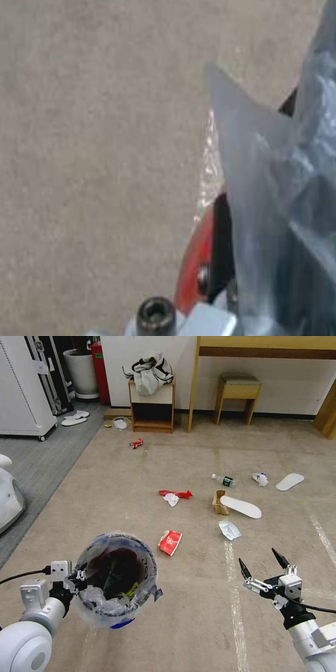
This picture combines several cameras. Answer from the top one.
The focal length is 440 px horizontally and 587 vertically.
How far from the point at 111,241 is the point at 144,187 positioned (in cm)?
6.9

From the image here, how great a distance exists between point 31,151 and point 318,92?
55.2 cm

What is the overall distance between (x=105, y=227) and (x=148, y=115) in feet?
0.467

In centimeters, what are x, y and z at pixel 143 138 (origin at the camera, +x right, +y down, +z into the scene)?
(-3.0, -3.0, 61.4)

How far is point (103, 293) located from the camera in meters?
0.518

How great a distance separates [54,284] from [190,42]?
34.1 cm

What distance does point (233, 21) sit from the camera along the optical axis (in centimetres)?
71.5

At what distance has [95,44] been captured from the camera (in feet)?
2.287

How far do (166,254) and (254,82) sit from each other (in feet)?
0.810

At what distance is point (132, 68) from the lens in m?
0.672

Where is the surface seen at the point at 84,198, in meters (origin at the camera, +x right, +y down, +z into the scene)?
(-0.100, 0.029, 0.575)

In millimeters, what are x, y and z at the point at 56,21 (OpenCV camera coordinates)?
(-167, -170, 721)

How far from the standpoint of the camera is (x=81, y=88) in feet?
2.154

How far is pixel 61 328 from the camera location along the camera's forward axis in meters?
0.502

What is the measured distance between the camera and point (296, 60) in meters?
0.673

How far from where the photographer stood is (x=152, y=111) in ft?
2.085

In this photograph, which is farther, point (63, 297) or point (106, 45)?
point (106, 45)

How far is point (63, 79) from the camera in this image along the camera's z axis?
2.186 feet

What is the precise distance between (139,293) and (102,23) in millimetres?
351
